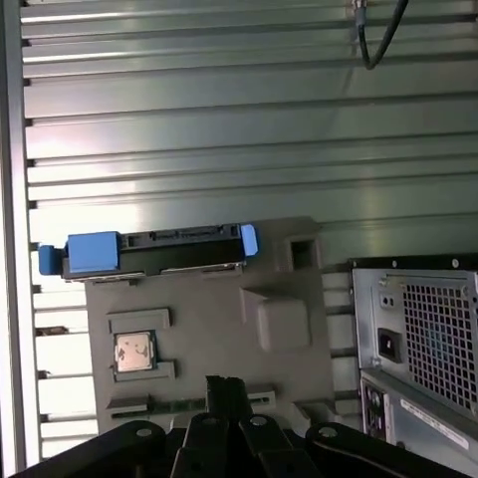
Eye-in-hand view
Let's figure out how wide the square chip is. I need it in cm. Return JSON. Answer: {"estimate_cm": 3.6}
Find the depth of the grey holder. I need it in cm. Return JSON. Answer: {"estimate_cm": 36.0}
How far is the disk from me, looking through this camera? I need it in cm. Return JSON. Answer: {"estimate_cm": 21.5}
